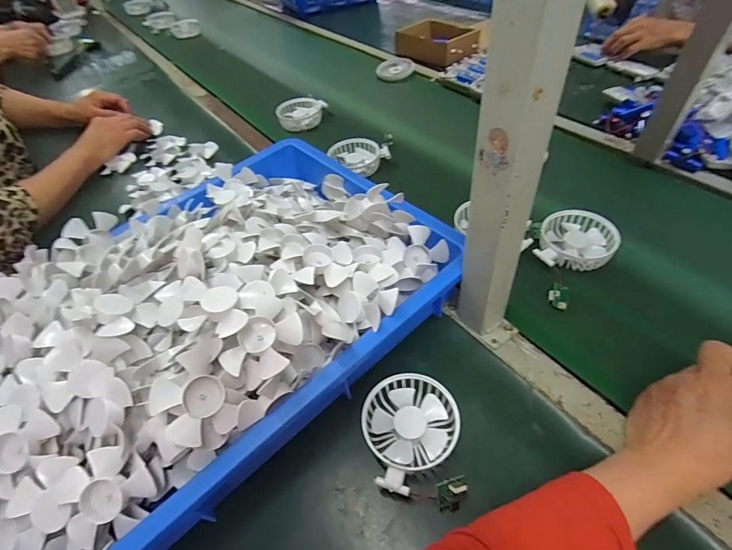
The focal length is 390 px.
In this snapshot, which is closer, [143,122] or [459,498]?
[459,498]

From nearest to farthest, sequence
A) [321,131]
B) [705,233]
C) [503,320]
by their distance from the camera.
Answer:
1. [503,320]
2. [705,233]
3. [321,131]

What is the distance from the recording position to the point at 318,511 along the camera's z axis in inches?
14.30

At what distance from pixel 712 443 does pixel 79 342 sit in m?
0.523

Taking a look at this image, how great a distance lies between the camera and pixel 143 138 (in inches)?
31.10

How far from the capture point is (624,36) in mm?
801

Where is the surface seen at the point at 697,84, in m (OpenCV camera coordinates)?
(0.444, -0.254, 0.524)

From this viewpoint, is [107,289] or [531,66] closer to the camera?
[531,66]

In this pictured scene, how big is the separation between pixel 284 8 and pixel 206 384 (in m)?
1.424

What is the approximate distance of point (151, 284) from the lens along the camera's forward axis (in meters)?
0.394

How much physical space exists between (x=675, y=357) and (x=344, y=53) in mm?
1009

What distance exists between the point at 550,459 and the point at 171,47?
4.572 feet

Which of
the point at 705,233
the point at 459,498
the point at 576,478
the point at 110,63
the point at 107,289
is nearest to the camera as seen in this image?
the point at 576,478

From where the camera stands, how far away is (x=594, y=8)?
0.856 metres

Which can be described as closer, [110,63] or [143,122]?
[143,122]

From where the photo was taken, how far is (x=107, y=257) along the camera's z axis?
1.339 feet

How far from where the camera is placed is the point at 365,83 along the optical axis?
3.040 ft

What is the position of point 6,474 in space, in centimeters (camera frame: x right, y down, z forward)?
(-29.3, 16.2, 31.8)

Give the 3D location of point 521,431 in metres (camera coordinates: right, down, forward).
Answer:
(0.151, 0.151, 0.378)

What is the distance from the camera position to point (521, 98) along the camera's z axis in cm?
25.3

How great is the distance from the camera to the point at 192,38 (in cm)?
120.8

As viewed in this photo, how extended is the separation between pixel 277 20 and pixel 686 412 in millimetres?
1395

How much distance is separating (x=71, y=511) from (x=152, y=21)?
147.4cm
